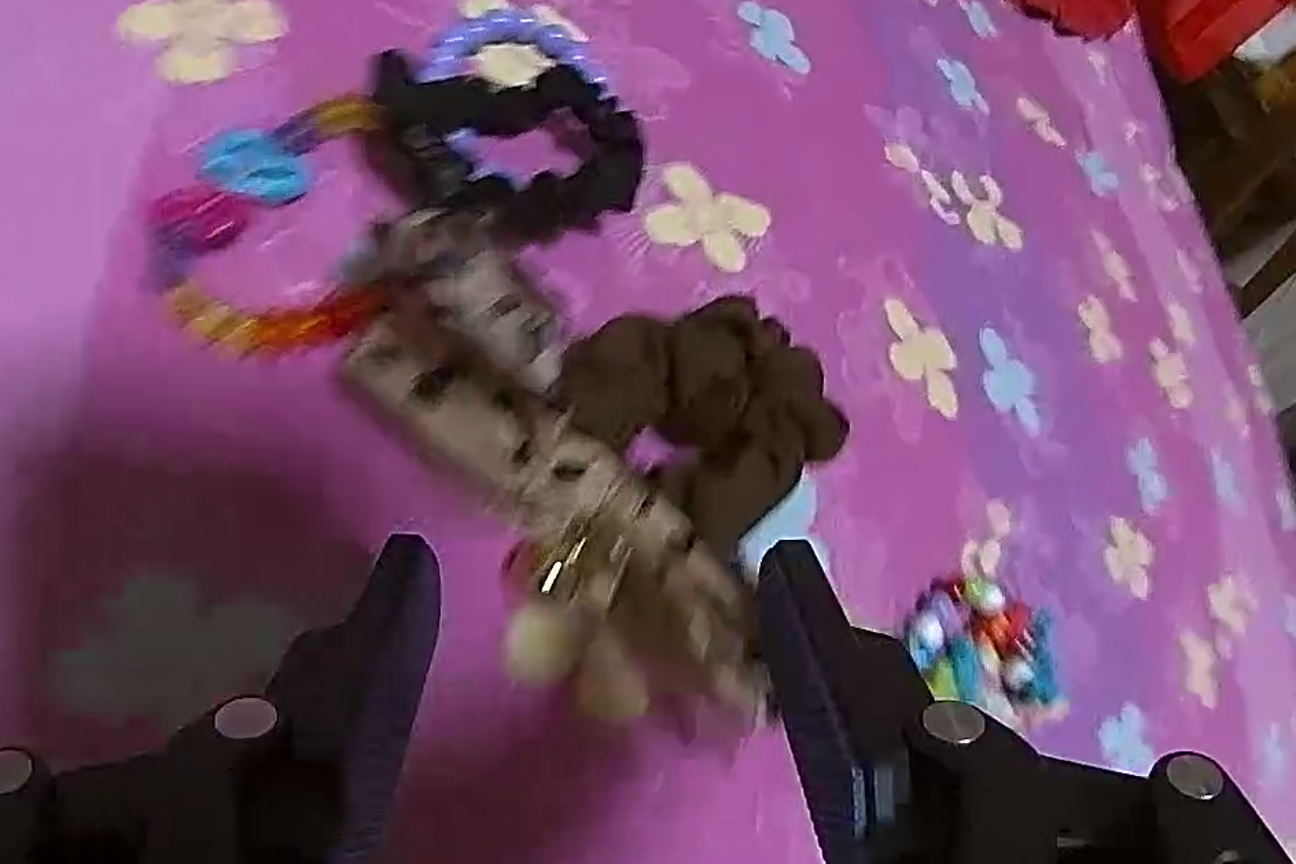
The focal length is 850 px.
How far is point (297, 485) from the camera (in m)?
0.152
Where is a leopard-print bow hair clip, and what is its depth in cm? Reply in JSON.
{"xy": [514, 412], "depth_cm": 15.9}
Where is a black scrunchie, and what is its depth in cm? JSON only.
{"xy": [527, 138], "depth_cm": 21.7}
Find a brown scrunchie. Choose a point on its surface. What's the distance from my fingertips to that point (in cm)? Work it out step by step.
Where the fingertips would meet: at (594, 582), depth ≈ 13.1 cm
Brown scrunchie: at (720, 399), depth ≈ 19.3 cm
Ahead = object depth − fingertip depth = 19.3 − 13.1 = 6.2 cm
Right of the fingertips ≈ 2.9 cm
Down from the fingertips ≈ -2.6 cm
Total distance = √(ahead² + right² + down²) = √(6.2² + 2.9² + (-2.6)²) = 7.3 cm
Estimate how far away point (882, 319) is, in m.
0.264
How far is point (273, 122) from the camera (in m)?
0.181
